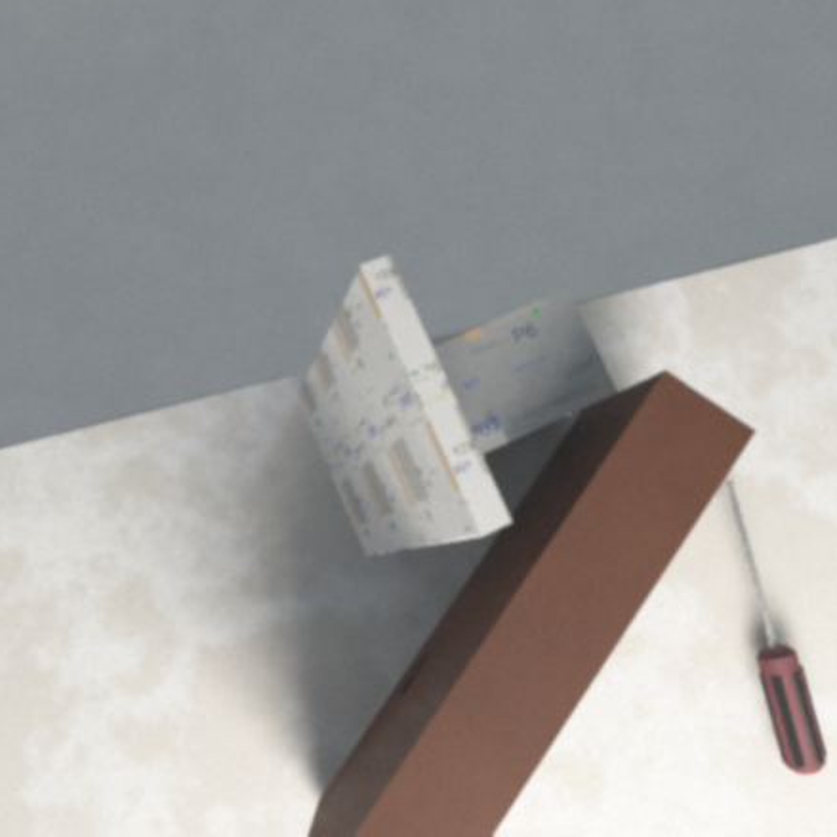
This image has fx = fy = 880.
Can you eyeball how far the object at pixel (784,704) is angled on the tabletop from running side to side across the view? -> 77 deg.
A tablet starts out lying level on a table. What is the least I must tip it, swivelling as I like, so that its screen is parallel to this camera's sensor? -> 4 deg.
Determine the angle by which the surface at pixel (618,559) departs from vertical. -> 90 deg.
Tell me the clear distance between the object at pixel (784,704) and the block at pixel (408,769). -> 1.5 inches.
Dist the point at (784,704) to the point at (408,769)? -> 8.1 inches.
